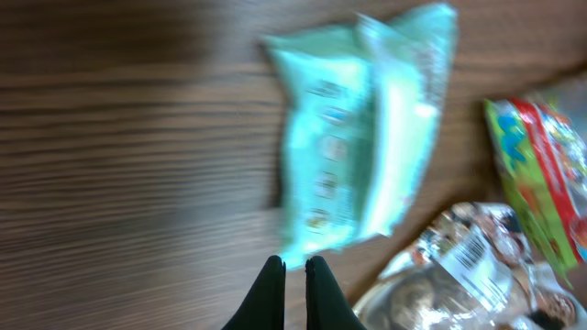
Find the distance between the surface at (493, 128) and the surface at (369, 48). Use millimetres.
103 mm

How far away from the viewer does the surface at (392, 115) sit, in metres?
0.136 m

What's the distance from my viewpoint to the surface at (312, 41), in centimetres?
13.3 cm

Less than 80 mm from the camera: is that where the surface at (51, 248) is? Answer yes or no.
no

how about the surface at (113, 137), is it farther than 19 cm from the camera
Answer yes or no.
no

